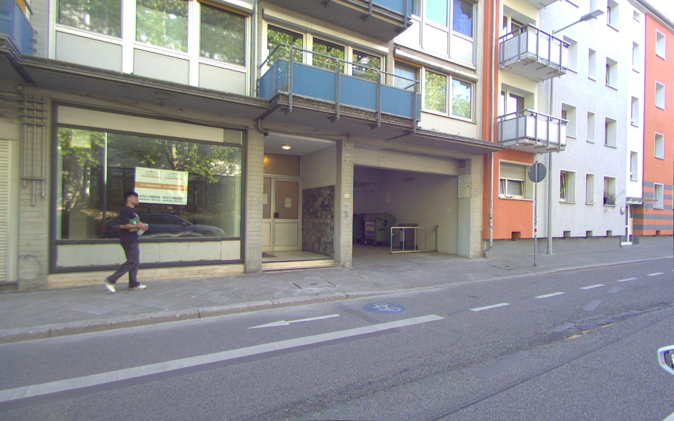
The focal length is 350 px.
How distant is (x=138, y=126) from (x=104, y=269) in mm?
2917

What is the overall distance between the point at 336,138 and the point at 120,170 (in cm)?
1304

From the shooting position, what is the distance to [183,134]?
297 inches

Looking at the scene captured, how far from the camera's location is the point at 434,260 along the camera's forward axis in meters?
11.0

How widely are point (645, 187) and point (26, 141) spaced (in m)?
26.0

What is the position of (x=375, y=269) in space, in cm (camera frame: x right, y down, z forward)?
(93, 142, 897)

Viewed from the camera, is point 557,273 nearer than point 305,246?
Yes

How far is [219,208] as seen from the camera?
1002 centimetres

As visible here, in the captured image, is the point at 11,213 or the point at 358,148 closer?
the point at 11,213

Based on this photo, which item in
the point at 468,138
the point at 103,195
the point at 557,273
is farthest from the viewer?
the point at 103,195

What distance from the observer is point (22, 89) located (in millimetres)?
6140

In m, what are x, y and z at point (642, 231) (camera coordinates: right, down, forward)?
(16.70, 0.95, 19.04)

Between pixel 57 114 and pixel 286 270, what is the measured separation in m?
5.43

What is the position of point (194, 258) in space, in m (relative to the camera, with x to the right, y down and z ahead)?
(-3.24, 0.98, 7.70)

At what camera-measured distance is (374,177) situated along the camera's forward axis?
53.6ft

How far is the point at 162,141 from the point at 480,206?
33.6 feet

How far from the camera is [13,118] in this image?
6130 mm

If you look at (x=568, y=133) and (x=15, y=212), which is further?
(x=568, y=133)

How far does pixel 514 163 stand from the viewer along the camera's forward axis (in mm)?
13600

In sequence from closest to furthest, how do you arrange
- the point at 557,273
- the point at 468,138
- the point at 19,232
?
the point at 19,232 < the point at 557,273 < the point at 468,138

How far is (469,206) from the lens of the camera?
1213 centimetres

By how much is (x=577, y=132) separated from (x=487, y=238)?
7.70 m

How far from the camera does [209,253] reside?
25.8 feet
